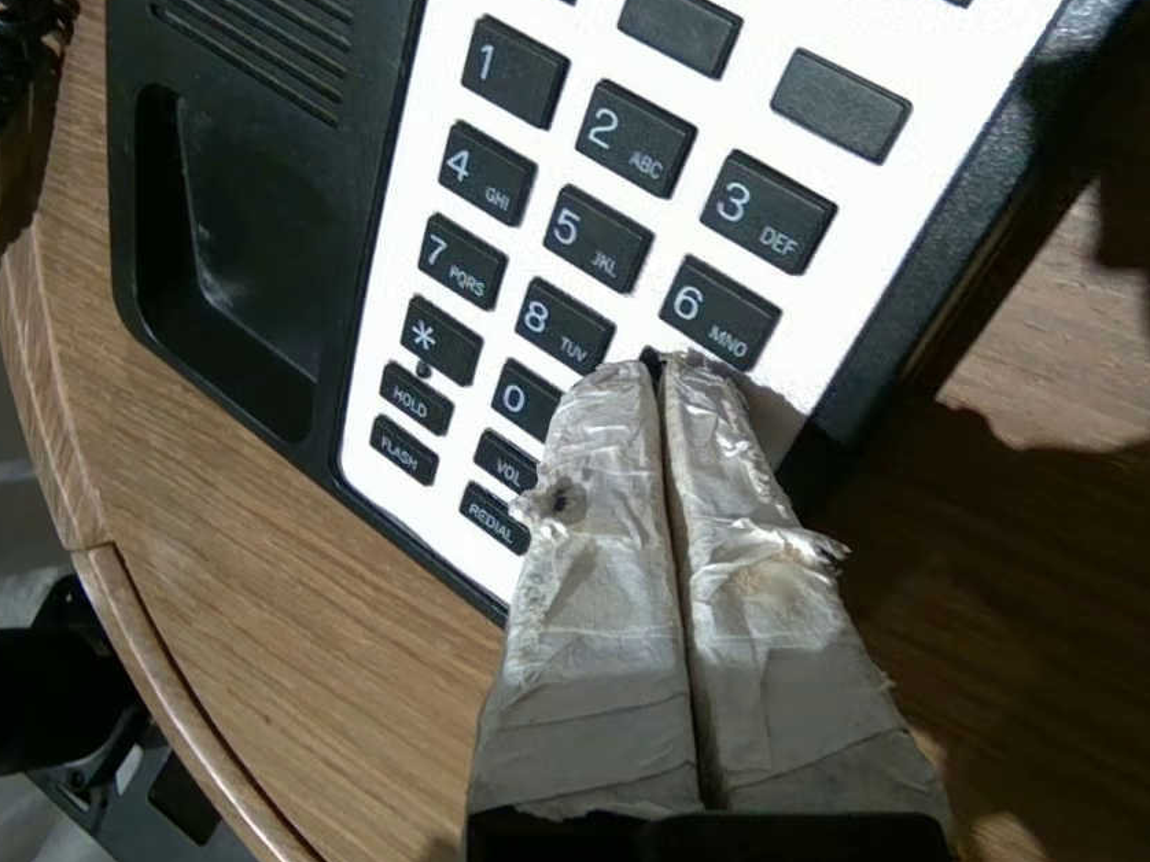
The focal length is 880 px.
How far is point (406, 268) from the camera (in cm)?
14.2
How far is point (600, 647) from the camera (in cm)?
7.8
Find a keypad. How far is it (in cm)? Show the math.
Pixel: (589, 242)
Endpoints: (552, 214), (642, 266)
Size in the image = sqrt((642 - 552)^2 + (266 - 214)^2) = 104 px
Physical size: about 1.5 cm
Distance from the camera = focal length * physical size / size in the image = 880 * 1.5 / 104 = 12.7 cm
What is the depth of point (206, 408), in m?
0.241
